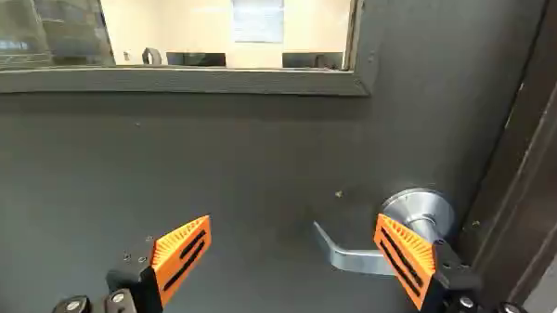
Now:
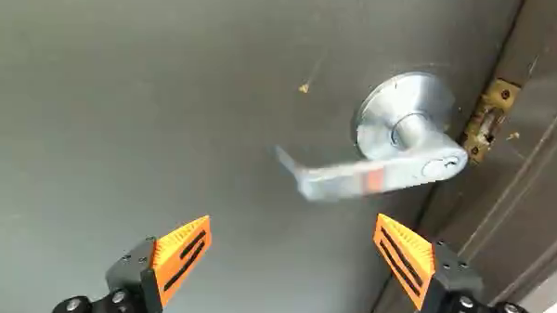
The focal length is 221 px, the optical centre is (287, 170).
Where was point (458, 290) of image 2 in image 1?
on the gripper
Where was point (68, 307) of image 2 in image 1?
on the gripper
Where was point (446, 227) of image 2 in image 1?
hidden
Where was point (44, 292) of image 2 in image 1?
out of view
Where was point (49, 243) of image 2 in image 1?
hidden
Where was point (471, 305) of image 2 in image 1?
on the gripper
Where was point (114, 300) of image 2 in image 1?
on the gripper
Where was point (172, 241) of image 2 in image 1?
on the gripper
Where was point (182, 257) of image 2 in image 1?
on the gripper
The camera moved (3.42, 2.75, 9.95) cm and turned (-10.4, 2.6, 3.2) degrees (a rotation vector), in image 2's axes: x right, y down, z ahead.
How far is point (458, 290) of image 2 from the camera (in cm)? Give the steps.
Match in image 1: it moves with the camera, so can't triangulate
Depth ≈ 10.8 cm
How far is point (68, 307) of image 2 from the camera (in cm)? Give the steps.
Match in image 1: it moves with the camera, so can't triangulate
Depth ≈ 9.7 cm
